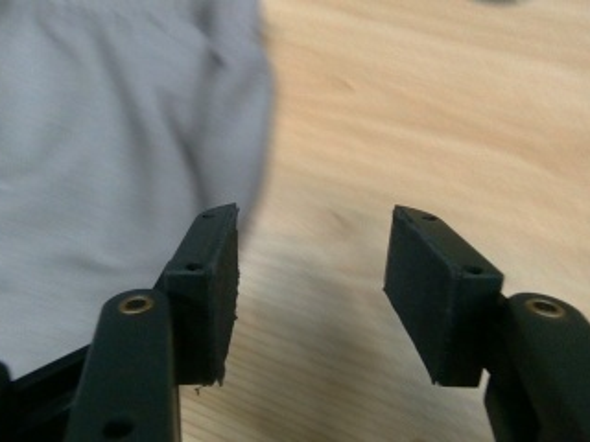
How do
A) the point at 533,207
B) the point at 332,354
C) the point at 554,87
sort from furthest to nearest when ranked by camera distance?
the point at 554,87 > the point at 533,207 > the point at 332,354

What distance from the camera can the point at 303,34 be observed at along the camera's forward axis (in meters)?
0.184

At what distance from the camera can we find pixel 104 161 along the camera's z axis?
147mm

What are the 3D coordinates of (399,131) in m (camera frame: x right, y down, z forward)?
(0.040, -0.035, 0.158)

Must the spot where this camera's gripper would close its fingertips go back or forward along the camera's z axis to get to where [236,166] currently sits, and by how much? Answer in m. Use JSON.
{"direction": "forward", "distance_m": 0.035}

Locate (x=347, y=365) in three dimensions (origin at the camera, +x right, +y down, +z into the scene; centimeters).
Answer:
(1.5, 4.2, 11.6)

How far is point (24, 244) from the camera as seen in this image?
0.130 metres

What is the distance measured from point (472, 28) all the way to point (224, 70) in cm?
11.6

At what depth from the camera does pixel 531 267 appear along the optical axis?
0.435 feet

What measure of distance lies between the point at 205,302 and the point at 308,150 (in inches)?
3.70

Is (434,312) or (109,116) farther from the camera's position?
(109,116)

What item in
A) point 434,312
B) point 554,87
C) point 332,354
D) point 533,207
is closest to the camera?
point 434,312

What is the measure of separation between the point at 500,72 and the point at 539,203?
0.065 metres

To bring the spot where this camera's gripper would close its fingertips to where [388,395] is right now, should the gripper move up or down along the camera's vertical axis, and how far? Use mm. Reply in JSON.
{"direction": "down", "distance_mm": 42}

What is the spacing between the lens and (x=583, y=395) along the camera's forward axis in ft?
0.169

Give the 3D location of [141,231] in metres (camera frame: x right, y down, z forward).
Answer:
(-0.053, 0.003, 0.134)

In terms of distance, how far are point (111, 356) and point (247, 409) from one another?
67 mm

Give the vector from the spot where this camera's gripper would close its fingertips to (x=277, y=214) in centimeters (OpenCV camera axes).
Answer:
(-0.9, -0.9, 2.6)

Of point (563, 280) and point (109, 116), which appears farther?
point (109, 116)

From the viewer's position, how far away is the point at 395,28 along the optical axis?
187 millimetres

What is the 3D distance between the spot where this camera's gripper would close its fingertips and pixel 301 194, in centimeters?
3.4

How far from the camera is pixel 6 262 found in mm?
127

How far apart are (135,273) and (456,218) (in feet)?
0.355

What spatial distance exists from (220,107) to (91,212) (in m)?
0.064

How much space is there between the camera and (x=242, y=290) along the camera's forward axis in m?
0.126

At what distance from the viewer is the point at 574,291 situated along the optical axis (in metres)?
0.129

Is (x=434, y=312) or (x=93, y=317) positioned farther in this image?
(x=93, y=317)
